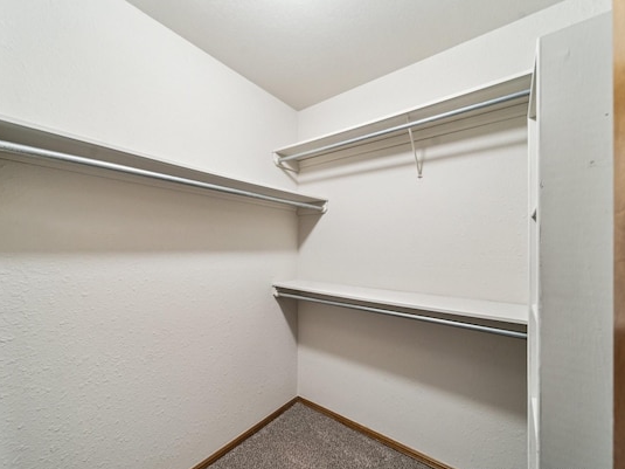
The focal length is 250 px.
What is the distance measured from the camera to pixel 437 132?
1.38 metres

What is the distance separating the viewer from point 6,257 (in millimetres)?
778

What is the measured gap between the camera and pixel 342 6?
114 cm

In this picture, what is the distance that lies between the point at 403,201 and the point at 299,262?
2.85 ft

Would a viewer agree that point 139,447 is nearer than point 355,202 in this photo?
Yes

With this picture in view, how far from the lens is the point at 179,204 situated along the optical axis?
1230mm

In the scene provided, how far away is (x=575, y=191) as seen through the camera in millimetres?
667

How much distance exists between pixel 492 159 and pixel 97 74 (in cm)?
178

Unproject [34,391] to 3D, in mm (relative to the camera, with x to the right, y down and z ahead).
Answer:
(-976, 550, 815)

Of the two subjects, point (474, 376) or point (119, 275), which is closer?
point (119, 275)

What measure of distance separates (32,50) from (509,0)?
1878 millimetres

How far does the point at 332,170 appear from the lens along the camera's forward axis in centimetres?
177

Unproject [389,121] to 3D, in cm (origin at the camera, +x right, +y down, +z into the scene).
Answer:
(40, -59, 134)

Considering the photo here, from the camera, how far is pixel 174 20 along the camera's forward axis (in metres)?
1.19

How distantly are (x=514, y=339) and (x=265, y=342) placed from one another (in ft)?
4.43

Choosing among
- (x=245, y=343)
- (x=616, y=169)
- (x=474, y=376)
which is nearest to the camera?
(x=616, y=169)

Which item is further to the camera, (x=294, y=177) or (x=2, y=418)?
(x=294, y=177)

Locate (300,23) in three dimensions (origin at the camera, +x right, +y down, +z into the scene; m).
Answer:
(-0.06, -1.00, 1.22)

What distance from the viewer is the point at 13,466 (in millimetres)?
774

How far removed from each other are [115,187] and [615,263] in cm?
151

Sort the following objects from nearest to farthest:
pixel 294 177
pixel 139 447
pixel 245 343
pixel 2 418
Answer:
1. pixel 2 418
2. pixel 139 447
3. pixel 245 343
4. pixel 294 177

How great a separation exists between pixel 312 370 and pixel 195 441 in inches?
32.4

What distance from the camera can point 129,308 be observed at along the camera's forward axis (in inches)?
41.0
